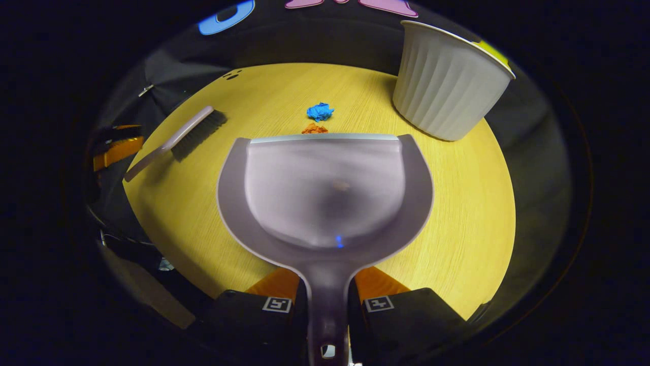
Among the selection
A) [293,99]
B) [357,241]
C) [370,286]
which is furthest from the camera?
[293,99]

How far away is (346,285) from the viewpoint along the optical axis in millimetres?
91

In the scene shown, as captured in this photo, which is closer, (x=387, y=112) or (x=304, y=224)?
(x=304, y=224)

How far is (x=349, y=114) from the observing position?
304 mm

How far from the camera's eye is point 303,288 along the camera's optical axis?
89mm

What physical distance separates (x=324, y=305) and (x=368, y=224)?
10.8cm

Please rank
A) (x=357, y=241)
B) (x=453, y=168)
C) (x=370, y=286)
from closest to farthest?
(x=370, y=286) < (x=357, y=241) < (x=453, y=168)

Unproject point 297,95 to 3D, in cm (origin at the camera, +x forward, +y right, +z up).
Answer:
(34.5, -7.2, 26.2)

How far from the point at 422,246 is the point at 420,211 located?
0.09 m

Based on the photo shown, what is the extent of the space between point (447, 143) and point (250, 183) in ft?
1.24

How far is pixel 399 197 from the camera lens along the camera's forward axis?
0.17 meters

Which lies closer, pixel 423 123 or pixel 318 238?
pixel 318 238

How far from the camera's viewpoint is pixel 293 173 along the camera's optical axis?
0.18 m

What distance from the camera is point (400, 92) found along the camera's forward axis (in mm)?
253

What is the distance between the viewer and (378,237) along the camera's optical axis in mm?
155

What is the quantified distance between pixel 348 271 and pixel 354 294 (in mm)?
26

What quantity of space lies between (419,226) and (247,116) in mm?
398

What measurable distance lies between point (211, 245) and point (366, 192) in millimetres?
239

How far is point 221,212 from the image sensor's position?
12.4 cm

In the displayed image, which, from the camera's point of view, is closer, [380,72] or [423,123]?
[423,123]

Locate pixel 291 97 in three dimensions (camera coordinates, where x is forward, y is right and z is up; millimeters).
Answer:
(339, -86, 250)

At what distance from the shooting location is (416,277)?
0.532ft

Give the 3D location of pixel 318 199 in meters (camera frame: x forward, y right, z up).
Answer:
(0.177, -0.009, -0.015)
